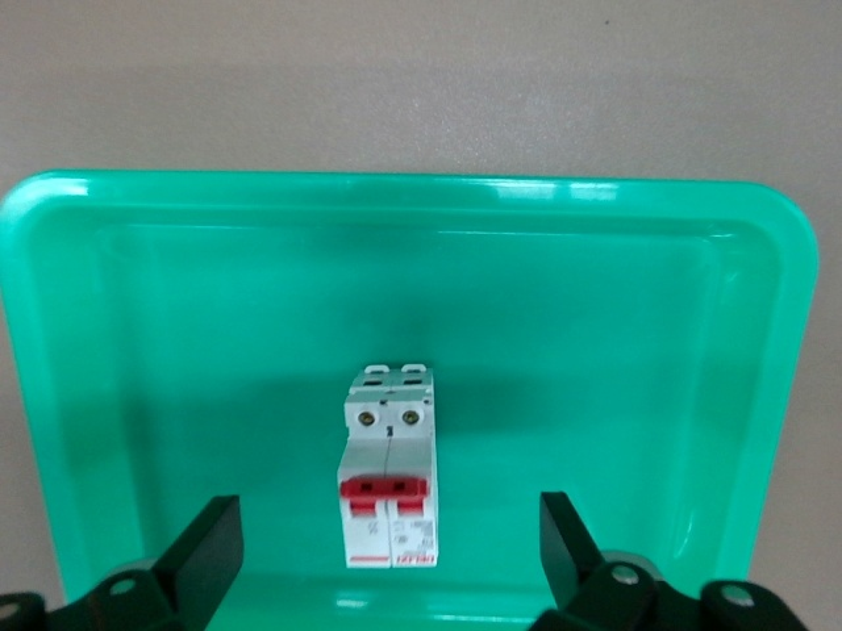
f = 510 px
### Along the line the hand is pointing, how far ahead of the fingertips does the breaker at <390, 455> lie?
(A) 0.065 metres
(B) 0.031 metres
B

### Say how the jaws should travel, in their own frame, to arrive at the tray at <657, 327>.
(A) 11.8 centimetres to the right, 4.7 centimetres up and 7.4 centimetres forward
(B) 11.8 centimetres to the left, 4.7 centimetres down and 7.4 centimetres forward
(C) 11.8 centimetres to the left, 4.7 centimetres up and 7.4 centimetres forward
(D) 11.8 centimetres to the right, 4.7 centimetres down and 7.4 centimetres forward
A

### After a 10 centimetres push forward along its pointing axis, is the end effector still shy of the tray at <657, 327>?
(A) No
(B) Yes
A

